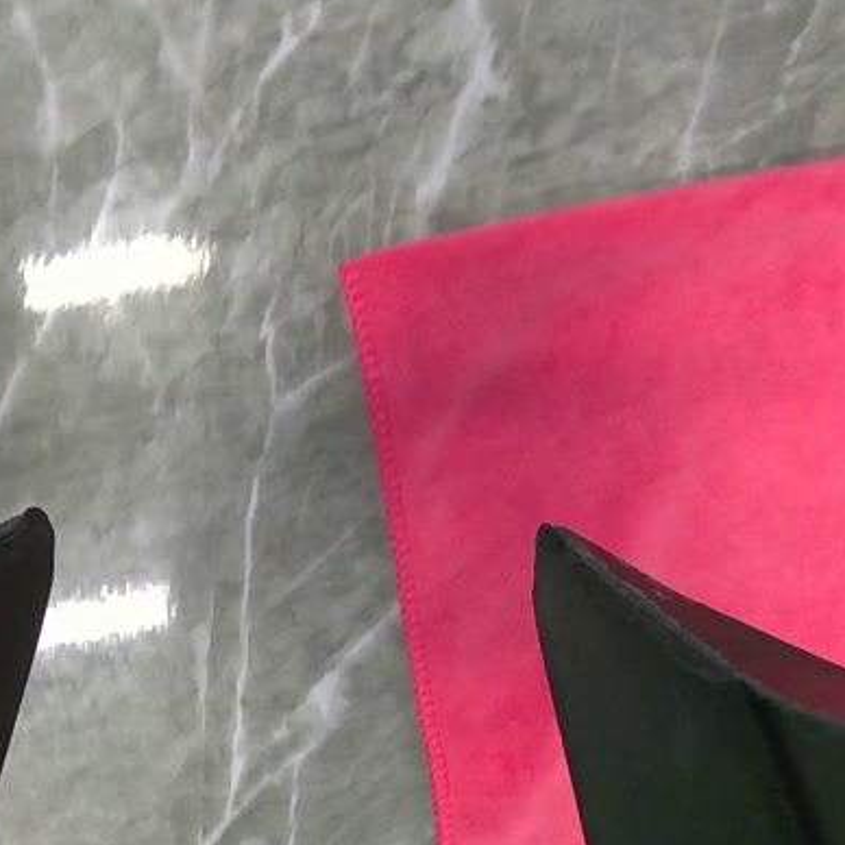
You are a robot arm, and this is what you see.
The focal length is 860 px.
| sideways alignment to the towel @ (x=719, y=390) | right 127 mm |
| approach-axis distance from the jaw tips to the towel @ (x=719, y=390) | 99 mm |
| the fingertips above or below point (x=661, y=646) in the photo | above |
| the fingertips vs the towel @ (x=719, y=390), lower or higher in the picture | lower |
